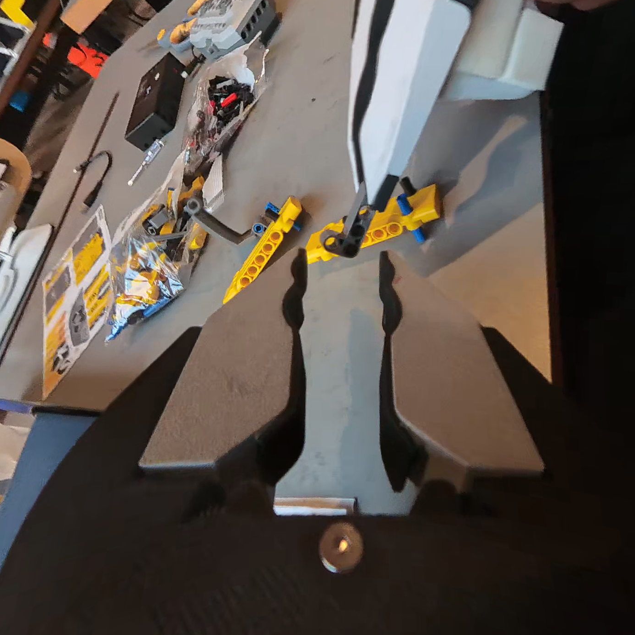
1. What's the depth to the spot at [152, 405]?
78 mm.
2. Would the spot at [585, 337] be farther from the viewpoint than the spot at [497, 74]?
Yep.
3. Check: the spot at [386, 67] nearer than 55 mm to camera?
Nope.
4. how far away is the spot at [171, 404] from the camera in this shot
78 mm.
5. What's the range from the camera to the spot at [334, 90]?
246 mm.
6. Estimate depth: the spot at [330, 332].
188 mm.
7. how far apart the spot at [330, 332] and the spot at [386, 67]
118 mm.
